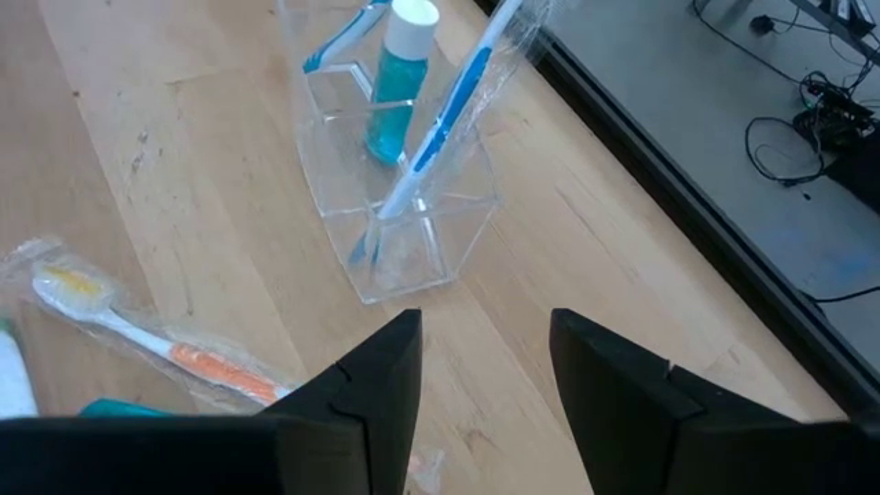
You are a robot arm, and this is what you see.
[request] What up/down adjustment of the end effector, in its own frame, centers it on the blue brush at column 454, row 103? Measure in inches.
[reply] up by 1.9
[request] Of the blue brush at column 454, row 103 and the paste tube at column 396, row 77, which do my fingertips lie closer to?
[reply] blue brush
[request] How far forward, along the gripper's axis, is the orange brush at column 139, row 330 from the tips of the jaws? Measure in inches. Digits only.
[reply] 3.0
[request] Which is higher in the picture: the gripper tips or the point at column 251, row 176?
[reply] the point at column 251, row 176
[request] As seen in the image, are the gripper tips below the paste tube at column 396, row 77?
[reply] yes
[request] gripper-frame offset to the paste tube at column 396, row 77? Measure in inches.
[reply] left by 1.3, up by 2.3, forward by 5.4
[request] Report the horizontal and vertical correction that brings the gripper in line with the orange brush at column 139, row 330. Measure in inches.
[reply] left by 5.8, down by 1.9
